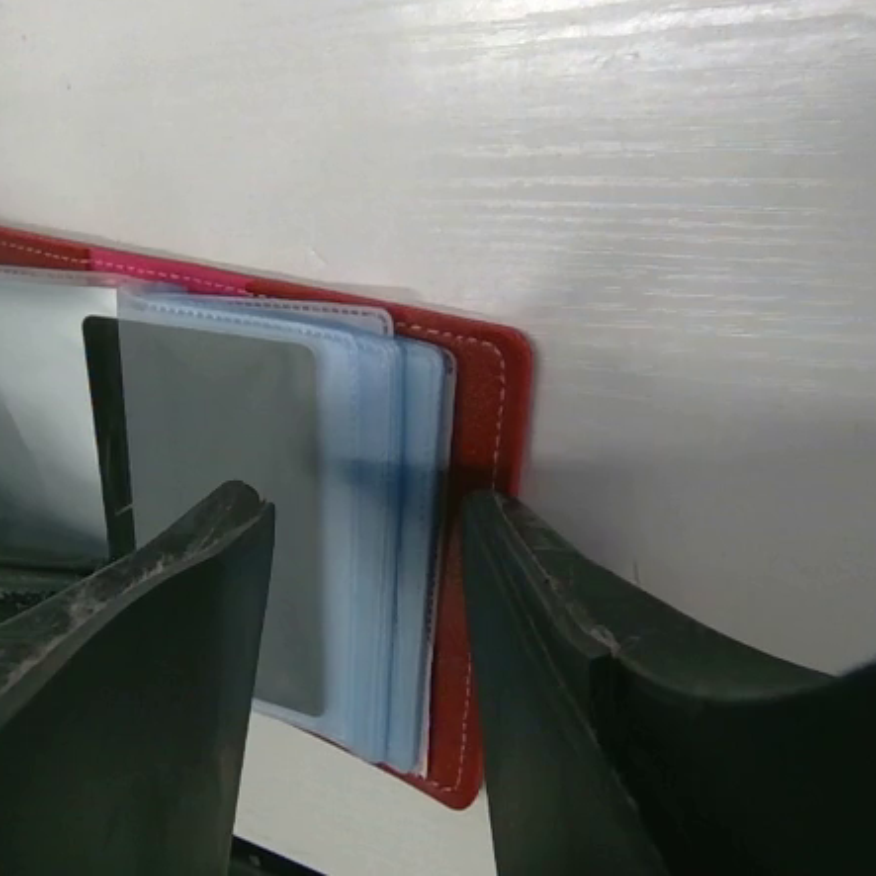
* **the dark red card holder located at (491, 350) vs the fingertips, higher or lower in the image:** higher
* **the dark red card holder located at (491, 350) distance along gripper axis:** 0.019 metres
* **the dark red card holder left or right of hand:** right
